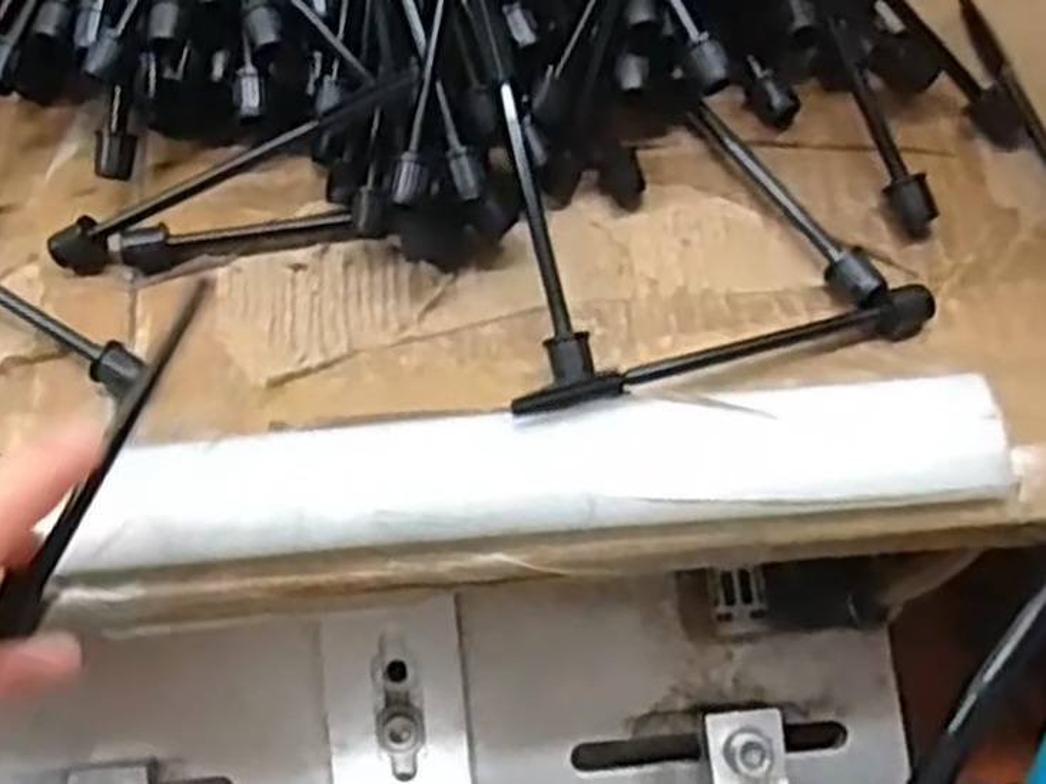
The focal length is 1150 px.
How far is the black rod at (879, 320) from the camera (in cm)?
25.8
